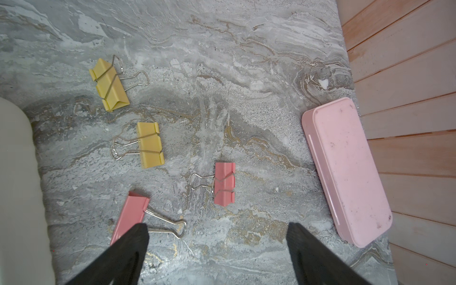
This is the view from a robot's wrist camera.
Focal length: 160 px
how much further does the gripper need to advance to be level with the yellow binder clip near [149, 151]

The forward offset of the yellow binder clip near [149, 151] from the gripper's fingertips along the tool axis is 3.9 inches.

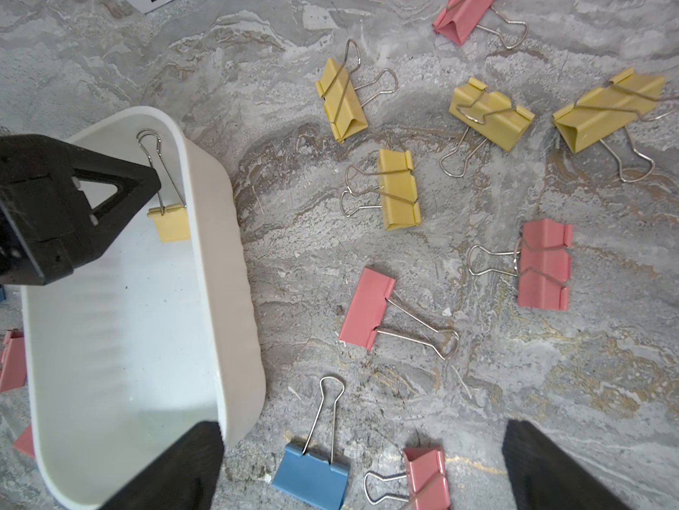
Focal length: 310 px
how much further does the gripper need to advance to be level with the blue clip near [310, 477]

The forward offset of the blue clip near [310, 477] from the gripper's fingertips along the tool axis is 2.8 inches.

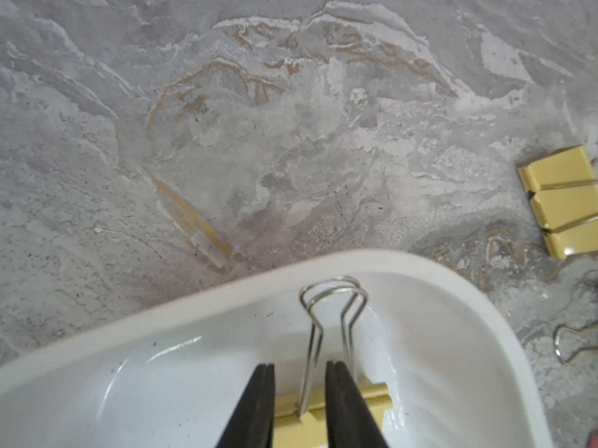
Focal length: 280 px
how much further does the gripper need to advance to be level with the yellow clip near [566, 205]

The forward offset of the yellow clip near [566, 205] from the gripper's fingertips along the tool axis is 2.7 inches.

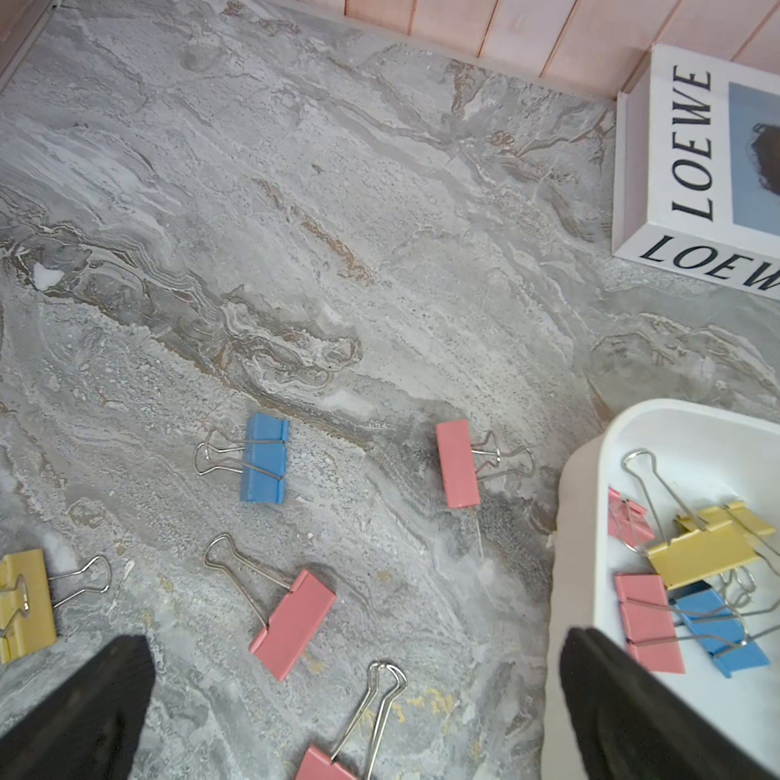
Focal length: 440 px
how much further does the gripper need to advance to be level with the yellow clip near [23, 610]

The forward offset of the yellow clip near [23, 610] from the gripper's fingertips along the tool axis is 3.7 inches.

